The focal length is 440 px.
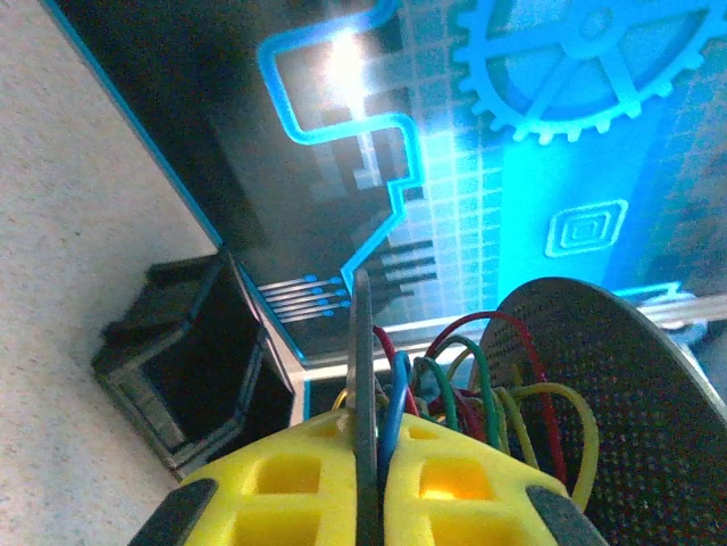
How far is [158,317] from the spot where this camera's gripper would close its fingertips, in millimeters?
322

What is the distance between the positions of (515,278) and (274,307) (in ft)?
1.43

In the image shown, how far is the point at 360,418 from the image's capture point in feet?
0.24

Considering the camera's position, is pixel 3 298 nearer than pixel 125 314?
Yes

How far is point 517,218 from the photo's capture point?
67.0 centimetres

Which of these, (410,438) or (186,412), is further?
(186,412)

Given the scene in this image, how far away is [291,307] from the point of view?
2.662ft

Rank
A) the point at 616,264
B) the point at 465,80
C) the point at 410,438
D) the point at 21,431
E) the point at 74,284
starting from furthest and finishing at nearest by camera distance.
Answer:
the point at 616,264 > the point at 465,80 > the point at 74,284 > the point at 21,431 > the point at 410,438

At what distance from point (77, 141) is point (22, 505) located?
0.28m

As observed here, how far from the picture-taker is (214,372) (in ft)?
1.50

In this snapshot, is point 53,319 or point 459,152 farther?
point 459,152

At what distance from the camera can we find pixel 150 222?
46.3 centimetres

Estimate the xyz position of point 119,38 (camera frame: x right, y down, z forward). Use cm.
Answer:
(-23.7, -22.7, 42.5)

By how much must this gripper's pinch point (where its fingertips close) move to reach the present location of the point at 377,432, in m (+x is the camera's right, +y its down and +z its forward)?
(0.001, -0.006, -0.017)

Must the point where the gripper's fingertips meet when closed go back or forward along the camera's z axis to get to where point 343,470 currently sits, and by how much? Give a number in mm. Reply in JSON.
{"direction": "back", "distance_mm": 27}

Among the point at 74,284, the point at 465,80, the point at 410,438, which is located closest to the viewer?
the point at 410,438

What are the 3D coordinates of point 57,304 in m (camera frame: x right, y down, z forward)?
(-0.229, 0.024, 0.327)

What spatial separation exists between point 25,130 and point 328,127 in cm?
29.6

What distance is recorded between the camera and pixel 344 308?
82.8 cm

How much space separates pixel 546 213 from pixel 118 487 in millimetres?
624

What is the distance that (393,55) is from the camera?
0.46m

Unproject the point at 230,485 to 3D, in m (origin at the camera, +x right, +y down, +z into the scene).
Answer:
(-0.019, 0.030, 0.062)

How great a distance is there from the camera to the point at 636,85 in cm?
50.7

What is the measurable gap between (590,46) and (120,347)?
21.31 inches

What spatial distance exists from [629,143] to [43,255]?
65.4 centimetres

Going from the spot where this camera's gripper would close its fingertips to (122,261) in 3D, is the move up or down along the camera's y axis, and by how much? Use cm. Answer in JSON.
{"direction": "up", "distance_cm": 4.5}

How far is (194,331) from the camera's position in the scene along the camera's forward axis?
502 mm
